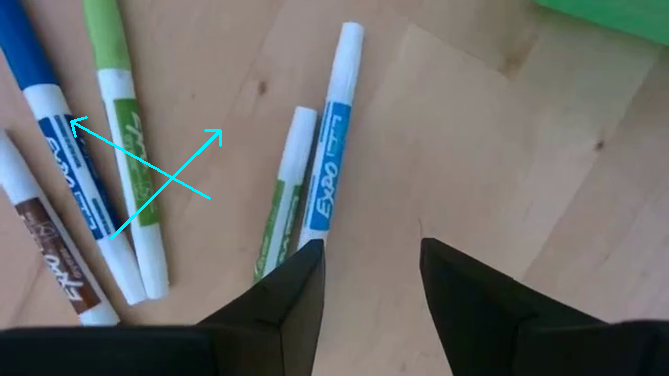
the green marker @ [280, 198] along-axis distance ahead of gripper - 19 mm
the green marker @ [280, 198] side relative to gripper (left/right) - left
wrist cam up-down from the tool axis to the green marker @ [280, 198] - up by 10 mm
